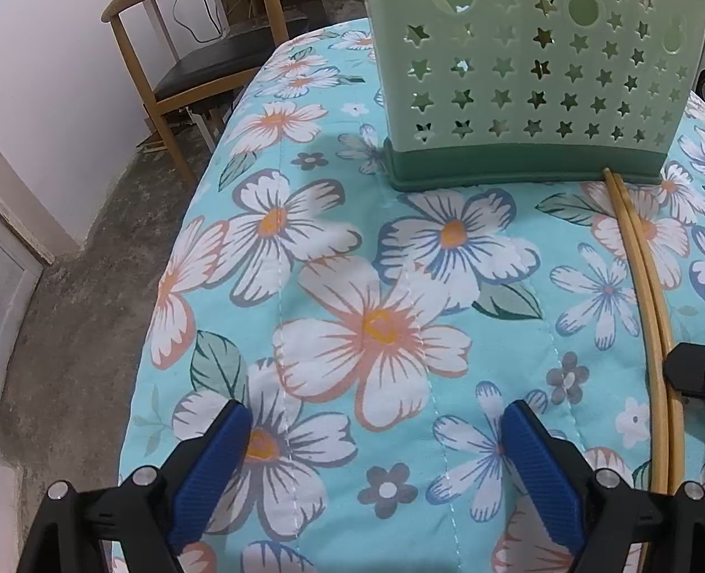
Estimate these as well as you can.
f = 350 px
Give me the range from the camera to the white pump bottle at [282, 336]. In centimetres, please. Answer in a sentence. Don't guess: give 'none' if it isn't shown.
none
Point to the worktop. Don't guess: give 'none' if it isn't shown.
[382, 331]
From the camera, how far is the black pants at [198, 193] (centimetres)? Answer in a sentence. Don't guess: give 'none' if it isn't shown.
none
